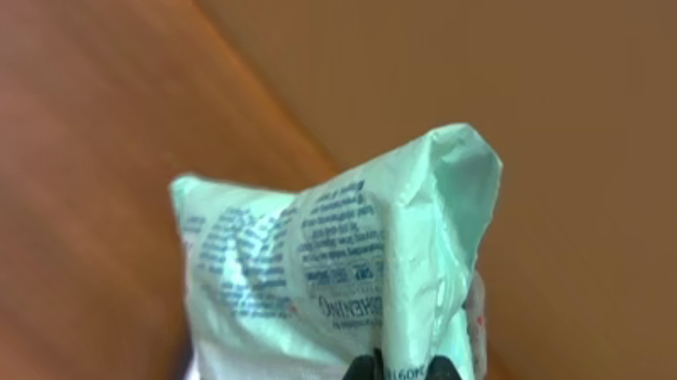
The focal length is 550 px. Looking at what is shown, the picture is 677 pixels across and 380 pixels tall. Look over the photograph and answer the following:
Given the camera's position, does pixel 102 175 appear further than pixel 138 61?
No

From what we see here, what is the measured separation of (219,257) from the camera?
5.52 inches

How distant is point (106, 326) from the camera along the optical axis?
1.057 ft

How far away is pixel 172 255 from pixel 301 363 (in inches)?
9.83

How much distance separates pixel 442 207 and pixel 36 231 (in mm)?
282

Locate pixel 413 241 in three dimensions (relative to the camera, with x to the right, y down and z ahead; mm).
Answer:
(13, 9, 92)

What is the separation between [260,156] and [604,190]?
23.9 centimetres

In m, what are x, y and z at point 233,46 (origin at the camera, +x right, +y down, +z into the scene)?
(-0.078, -0.109, 0.428)

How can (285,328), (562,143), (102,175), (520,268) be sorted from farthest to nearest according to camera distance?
(520,268) > (102,175) > (562,143) > (285,328)

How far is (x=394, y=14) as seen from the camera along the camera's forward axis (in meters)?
0.34

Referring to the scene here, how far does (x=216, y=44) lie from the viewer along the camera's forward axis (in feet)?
1.38

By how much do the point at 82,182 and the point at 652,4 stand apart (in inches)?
12.88

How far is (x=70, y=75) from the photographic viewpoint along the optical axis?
35.3 cm

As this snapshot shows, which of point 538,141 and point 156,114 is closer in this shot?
point 538,141

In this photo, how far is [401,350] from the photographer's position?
86mm

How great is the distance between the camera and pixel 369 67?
1.218 ft

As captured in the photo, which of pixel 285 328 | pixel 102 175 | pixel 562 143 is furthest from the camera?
pixel 102 175

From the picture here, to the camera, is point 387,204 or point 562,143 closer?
point 387,204

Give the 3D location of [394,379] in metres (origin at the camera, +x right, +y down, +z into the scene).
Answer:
(0.009, 0.029, 0.085)

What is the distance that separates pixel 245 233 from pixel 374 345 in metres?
0.05

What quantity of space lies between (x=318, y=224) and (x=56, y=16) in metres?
0.32

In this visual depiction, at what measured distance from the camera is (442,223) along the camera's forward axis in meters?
0.10

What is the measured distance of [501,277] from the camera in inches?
16.62
